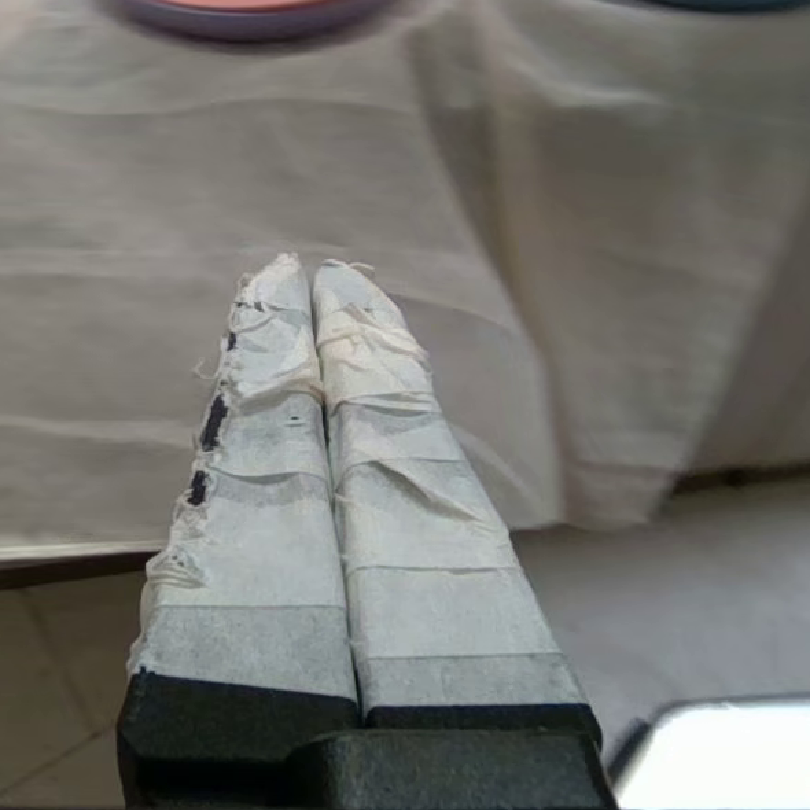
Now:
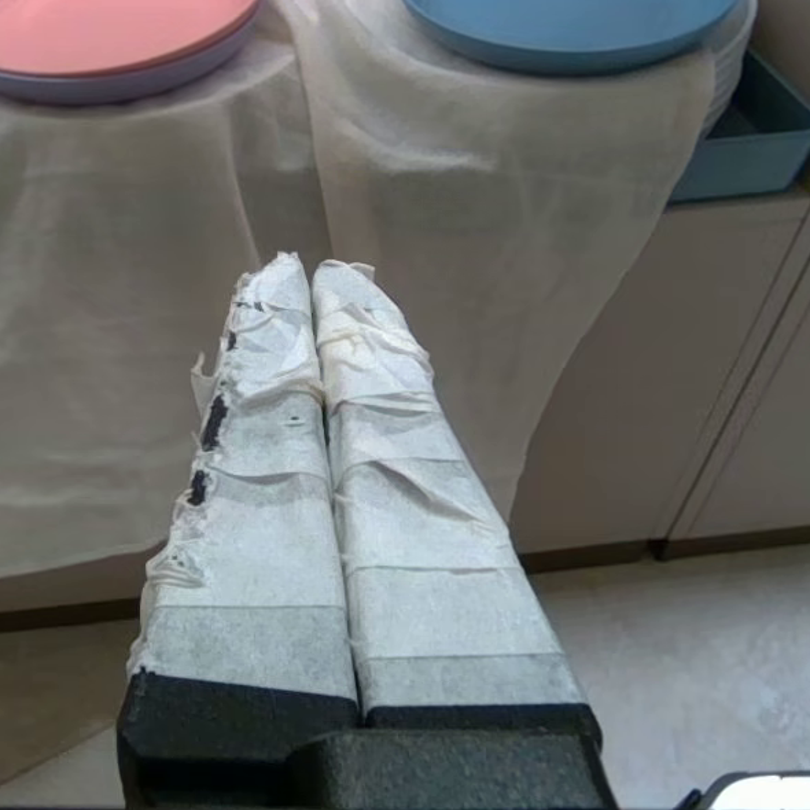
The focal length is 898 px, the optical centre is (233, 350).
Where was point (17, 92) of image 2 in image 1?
[182, 27]
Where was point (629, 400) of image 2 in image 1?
[742, 331]
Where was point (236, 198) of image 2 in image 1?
[413, 135]
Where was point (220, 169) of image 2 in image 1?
[399, 106]
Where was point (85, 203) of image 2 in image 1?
[267, 141]
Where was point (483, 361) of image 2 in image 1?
[623, 296]
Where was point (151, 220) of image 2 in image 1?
[332, 158]
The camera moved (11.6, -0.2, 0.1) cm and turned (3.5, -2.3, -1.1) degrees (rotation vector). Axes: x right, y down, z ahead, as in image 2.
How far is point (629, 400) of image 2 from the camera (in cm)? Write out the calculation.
Same point in image 1: (742, 331)
Lens distortion: small
With the camera's turn undone = (742, 331) rotated by (-3.5, 2.3, 1.1) degrees = (791, 396)
Shift in x = 791 - 629 = 162 px
Pixels from centre = 791 - 233 = 558 px
Depth = (focal length · move right - pixels from centre · move ahead) / shift = (898 · 11.6 - 558 · 0.1) / 162 = (10416.8 - 55.8) / 162 = 10361 / 162 = 64.0 cm
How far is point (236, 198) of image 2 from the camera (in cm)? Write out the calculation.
Same point in image 1: (413, 135)
Lens distortion: small
With the camera's turn undone = (413, 135) rotated by (-3.5, 2.3, 1.1) degrees = (452, 194)
Shift in x = 452 - 236 = 216 px
Pixels from centre = 452 - 233 = 219 px
Depth = (focal length · move right - pixels from centre · move ahead) / shift = (898 · 11.6 - 219 · 0.1) / 216 = (10416.8 - 21.9) / 216 = 10394.9 / 216 = 48.1 cm
